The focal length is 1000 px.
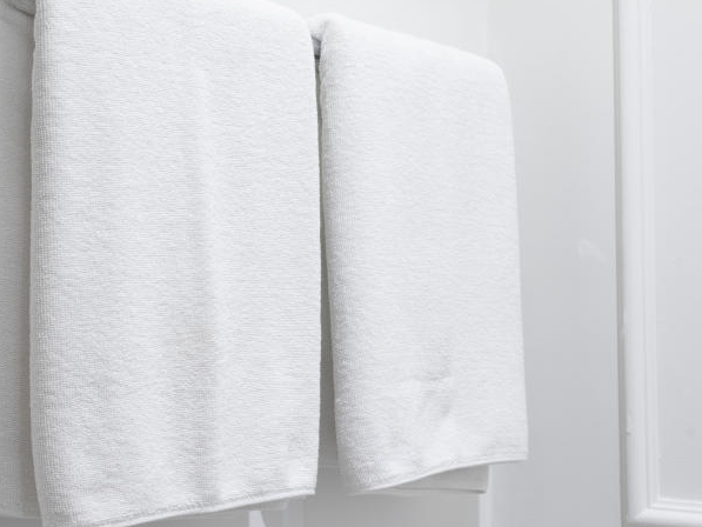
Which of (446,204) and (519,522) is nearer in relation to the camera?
(446,204)

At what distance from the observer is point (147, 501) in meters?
0.68

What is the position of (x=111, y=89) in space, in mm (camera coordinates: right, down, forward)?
(-163, -118, 685)

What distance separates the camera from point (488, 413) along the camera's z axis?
0.99 meters

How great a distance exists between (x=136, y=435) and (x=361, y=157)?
0.32 metres

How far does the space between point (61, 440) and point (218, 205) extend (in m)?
0.21

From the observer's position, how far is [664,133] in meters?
1.16

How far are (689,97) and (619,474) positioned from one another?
1.44 feet

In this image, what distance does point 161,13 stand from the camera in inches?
28.5

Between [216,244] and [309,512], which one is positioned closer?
[216,244]

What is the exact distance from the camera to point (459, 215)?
3.22ft

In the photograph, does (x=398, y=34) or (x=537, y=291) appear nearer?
(x=398, y=34)

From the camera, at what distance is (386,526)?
43.4 inches

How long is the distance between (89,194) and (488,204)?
0.48 meters

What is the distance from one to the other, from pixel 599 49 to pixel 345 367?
1.90 feet

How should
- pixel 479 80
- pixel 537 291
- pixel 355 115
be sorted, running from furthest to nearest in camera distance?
pixel 537 291, pixel 479 80, pixel 355 115

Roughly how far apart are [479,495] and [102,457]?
69cm

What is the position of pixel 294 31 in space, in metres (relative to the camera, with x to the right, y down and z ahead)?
(-0.05, -0.19, 0.83)

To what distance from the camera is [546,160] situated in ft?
4.05

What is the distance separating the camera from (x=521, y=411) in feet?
3.40

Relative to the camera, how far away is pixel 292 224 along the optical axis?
802mm

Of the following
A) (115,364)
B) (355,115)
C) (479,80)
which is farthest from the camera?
(479,80)

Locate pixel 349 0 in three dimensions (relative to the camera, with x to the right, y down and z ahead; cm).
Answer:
(0, -28, 109)
